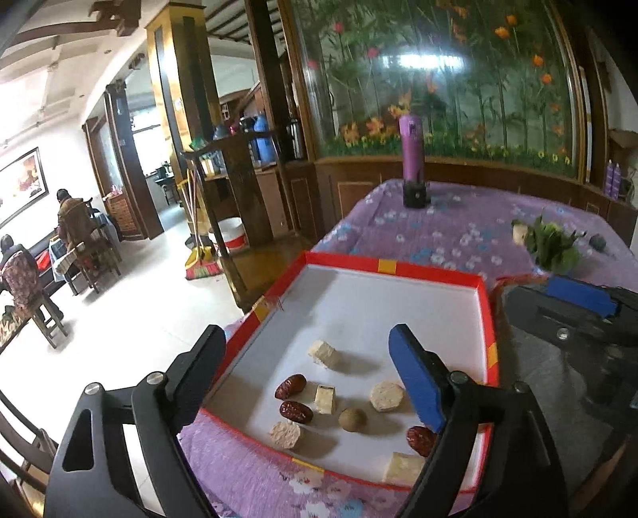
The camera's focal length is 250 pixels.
Q: Compute the depth of the red-rimmed white tray at x=483, y=295 in camera coordinates. A rough figure will do.
A: 24 cm
Q: Distance of the red-rimmed white tray at x=483, y=295 relative to the brown longan at x=352, y=419? A rough figure will do.
A: 21 cm
Q: depth check: point x=286, y=382 beyond the brown longan at x=352, y=419?
A: Yes
Q: What's the range from the camera to point x=488, y=101? A rough figure will do.
A: 86 cm
Q: From where this photo was taken, how far away is point x=224, y=231? A rough figure will do.
A: 182 cm
Q: Find the real distance, not the image one, between point x=286, y=382 and point x=256, y=352. A rough figure will do.
A: 6 cm
